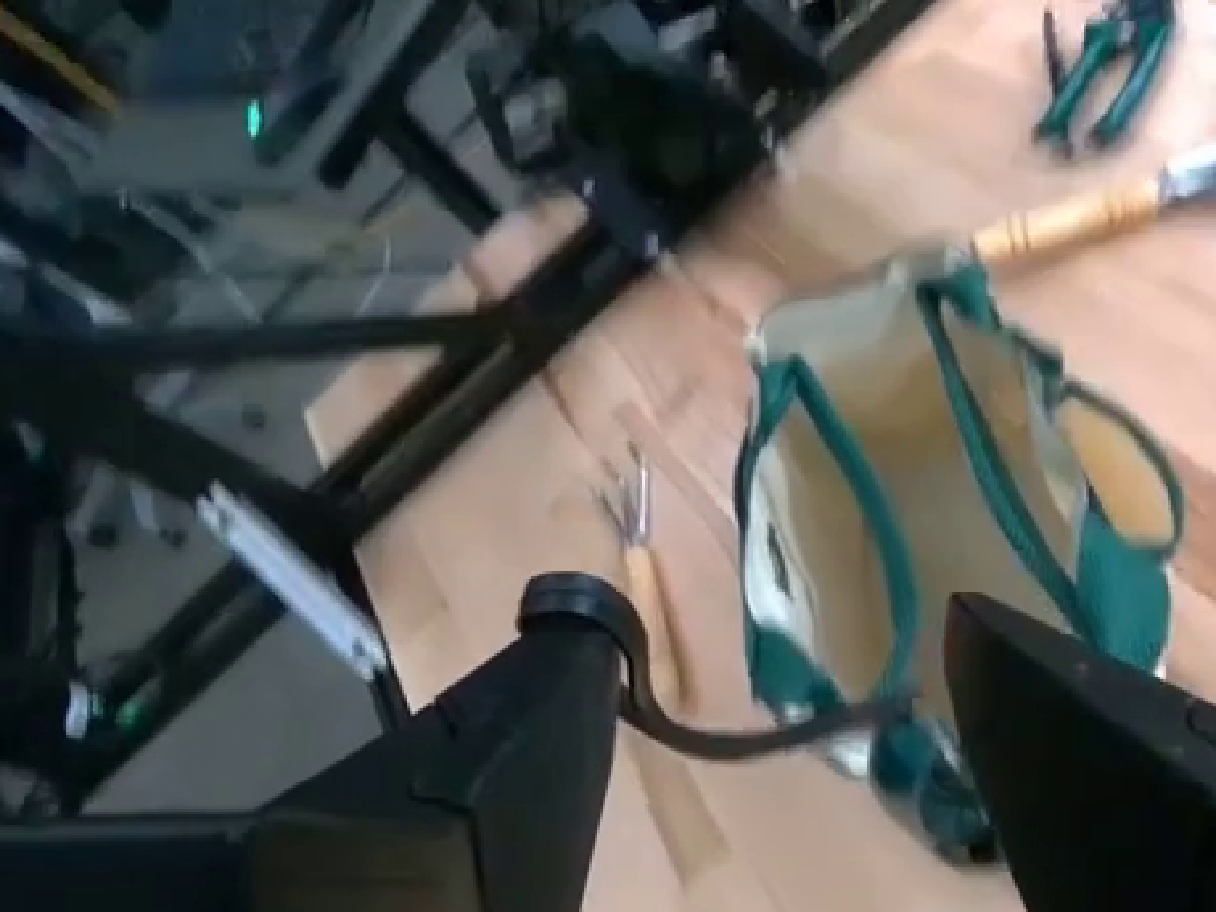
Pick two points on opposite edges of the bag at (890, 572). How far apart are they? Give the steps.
Physical size ~ 14.6 cm
Edges: (770, 710), (1064, 374)
Size in pixels = sqrt((1064 - 770)**2 + (710 - 374)**2) = 446 px
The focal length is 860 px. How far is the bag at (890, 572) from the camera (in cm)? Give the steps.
Depth = focal length * physical size / size in pixels = 860 * 14.6 / 446 = 28.2 cm
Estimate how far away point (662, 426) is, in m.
0.537
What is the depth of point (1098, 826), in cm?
7.3
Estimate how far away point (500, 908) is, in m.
0.064
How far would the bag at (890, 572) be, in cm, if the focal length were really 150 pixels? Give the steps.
Depth = focal length * physical size / size in pixels = 150 * 14.6 / 446 = 4.9 cm
